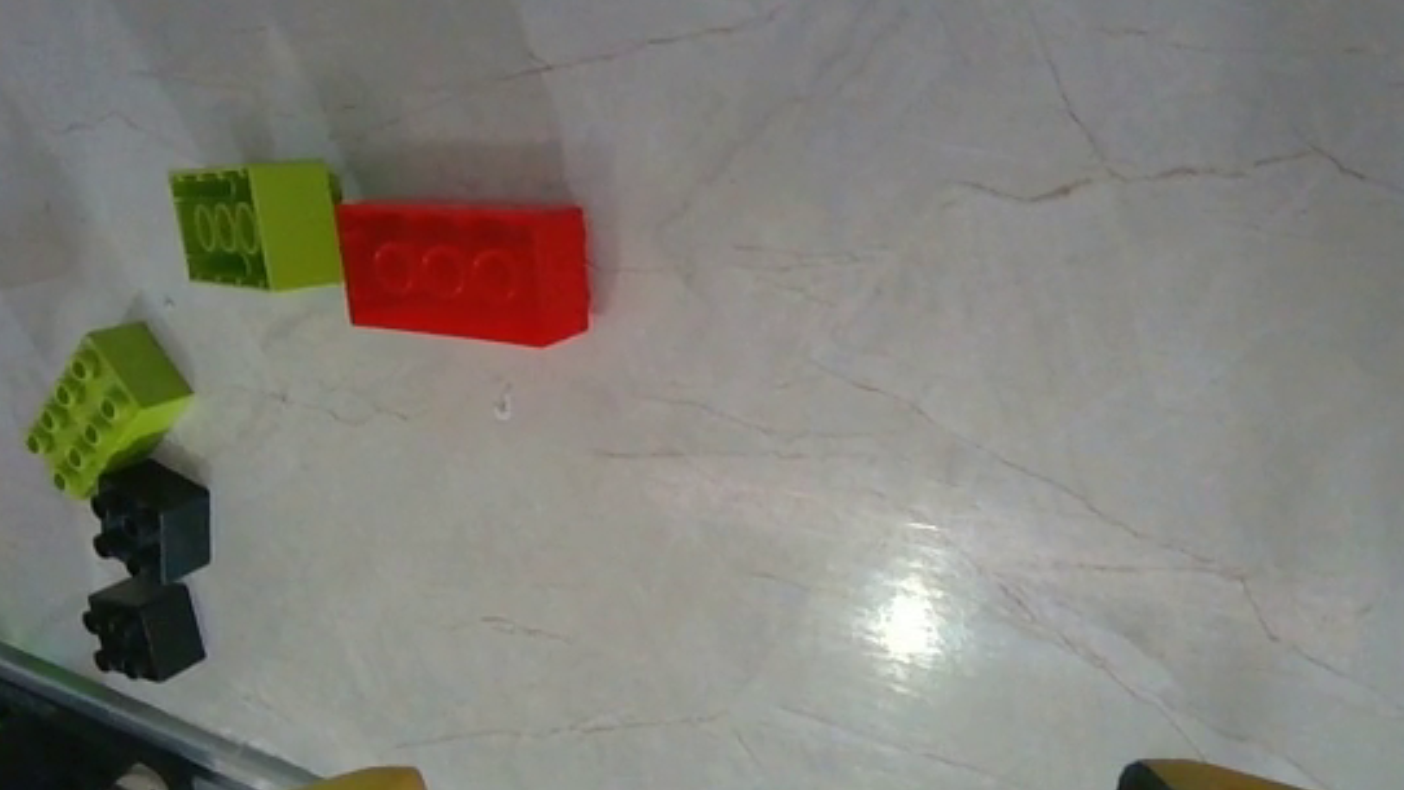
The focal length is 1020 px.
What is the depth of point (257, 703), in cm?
38.1
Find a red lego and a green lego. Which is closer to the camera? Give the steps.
Red lego: pixel (454, 270), depth ≈ 25.0 cm
Green lego: pixel (115, 400), depth ≈ 32.5 cm
Comparison: 25.0 < 32.5
Closer: red lego
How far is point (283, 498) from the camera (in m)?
0.339
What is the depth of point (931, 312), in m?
0.224
